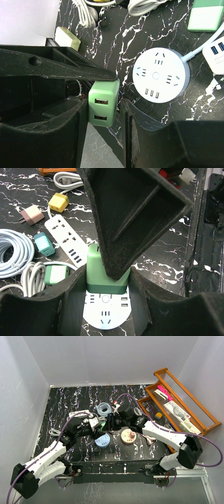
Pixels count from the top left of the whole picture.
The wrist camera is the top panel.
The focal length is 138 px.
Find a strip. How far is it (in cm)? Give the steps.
Location: (160, 75)
Endpoints: (132, 75), (189, 75)
Span in the image = 189 − 132 = 57 px
True span ≈ 11.0 cm
Distance = focal length × true span / span in the image = 138 × 11.0 / 57 = 26.6 cm
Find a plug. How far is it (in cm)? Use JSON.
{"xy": [102, 103], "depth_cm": 12.8}
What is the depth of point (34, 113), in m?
0.151
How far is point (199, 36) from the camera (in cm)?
23.5
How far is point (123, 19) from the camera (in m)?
0.336
